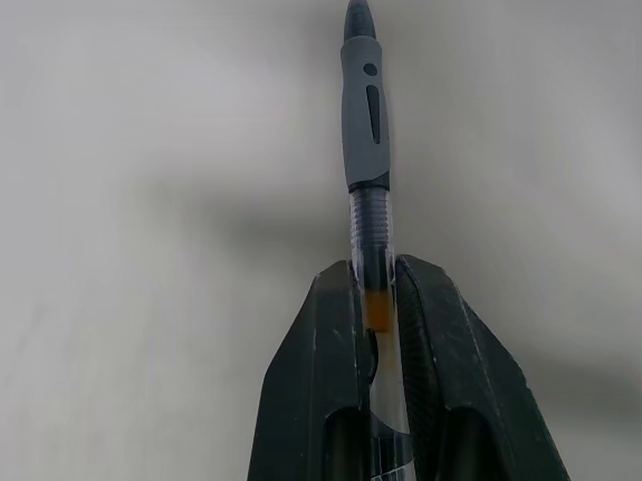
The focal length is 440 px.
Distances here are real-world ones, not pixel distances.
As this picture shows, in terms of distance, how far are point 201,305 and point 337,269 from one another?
0.040 meters

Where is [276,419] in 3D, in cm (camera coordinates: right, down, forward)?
(-0.6, 2.4, 6.0)

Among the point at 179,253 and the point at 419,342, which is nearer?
the point at 419,342

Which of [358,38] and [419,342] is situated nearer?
[419,342]

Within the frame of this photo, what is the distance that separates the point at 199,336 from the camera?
0.370ft

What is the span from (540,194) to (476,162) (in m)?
0.018

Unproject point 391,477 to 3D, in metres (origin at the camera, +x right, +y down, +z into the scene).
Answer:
(0.013, 0.043, 0.080)

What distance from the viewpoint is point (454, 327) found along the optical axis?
0.228 ft

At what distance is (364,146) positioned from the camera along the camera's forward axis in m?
0.106

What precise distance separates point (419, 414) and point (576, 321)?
0.196 ft

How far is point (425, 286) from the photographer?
0.080 m

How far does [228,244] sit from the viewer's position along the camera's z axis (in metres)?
0.118

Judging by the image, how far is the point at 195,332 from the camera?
11.3 centimetres

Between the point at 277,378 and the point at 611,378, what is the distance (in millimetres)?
83

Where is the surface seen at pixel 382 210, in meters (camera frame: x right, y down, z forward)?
(0.014, -0.007, 0.103)

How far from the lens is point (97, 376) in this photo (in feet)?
0.378

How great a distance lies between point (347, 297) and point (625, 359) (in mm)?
72

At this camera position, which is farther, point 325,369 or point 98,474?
point 98,474

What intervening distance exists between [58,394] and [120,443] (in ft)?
0.072

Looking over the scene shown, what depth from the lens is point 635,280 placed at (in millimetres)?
105

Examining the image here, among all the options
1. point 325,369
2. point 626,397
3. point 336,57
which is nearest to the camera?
point 325,369

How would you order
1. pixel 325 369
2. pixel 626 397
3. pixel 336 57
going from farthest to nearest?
1. pixel 336 57
2. pixel 626 397
3. pixel 325 369

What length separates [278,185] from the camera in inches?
4.75
